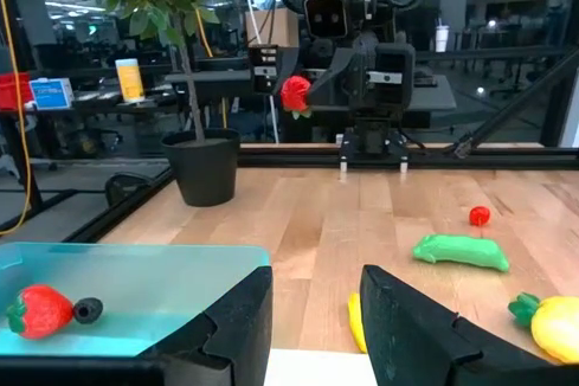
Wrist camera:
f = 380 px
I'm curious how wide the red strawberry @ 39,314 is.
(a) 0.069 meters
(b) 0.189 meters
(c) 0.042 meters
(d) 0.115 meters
c
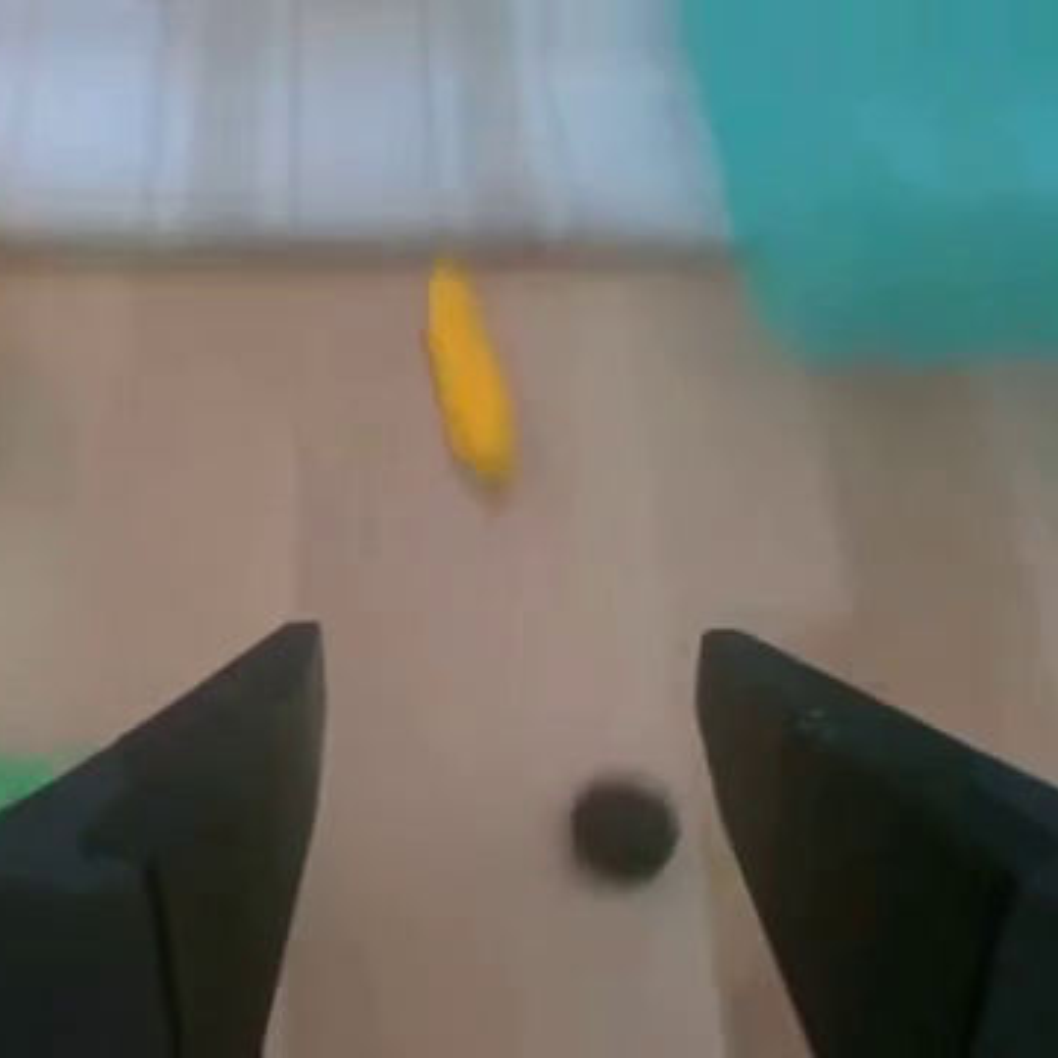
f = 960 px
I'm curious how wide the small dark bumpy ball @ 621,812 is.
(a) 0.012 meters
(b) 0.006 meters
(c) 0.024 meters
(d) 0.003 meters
c
